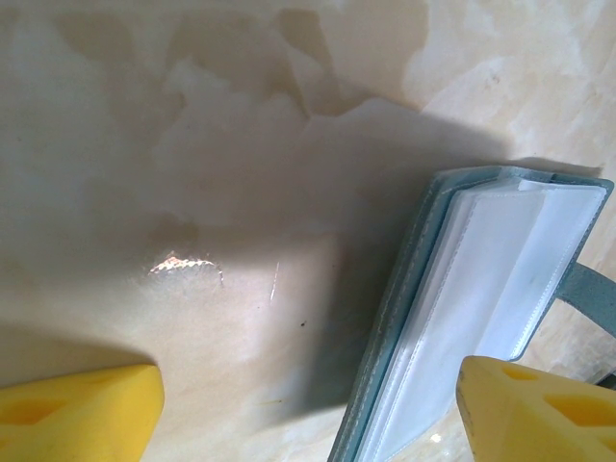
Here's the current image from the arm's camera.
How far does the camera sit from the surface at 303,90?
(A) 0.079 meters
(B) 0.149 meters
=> (A)
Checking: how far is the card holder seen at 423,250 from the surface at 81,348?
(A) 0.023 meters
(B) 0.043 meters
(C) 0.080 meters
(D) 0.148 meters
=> (C)
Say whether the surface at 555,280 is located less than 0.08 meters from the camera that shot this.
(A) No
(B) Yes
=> (A)
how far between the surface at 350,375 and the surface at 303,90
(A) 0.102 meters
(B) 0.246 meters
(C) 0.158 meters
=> (A)
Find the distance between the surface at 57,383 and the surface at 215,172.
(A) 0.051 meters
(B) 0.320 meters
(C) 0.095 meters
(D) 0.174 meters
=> (A)
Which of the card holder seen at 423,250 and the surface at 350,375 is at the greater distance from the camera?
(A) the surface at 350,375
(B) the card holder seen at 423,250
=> (A)
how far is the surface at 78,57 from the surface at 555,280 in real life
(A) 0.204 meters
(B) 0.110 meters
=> (A)
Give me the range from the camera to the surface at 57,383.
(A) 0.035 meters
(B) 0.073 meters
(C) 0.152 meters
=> (B)
